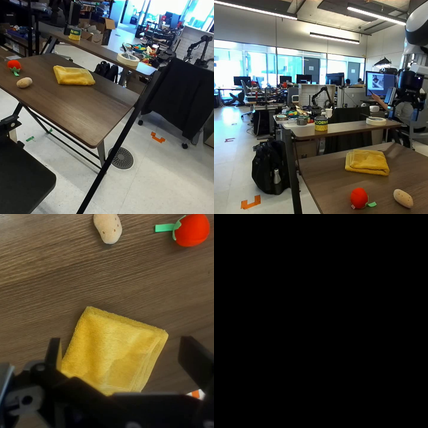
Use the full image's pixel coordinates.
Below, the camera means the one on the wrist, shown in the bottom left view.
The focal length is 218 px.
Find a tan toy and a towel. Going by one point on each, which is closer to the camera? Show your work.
Tan toy: at (108, 229), depth: about 32.8 cm
Towel: at (114, 350), depth: about 41.3 cm
Comparison: 32.8 < 41.3
Closer to the camera: tan toy
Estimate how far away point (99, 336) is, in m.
0.397
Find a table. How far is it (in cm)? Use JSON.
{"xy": [13, 303], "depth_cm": 37.5}
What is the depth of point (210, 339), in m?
0.448
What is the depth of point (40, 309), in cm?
38.5
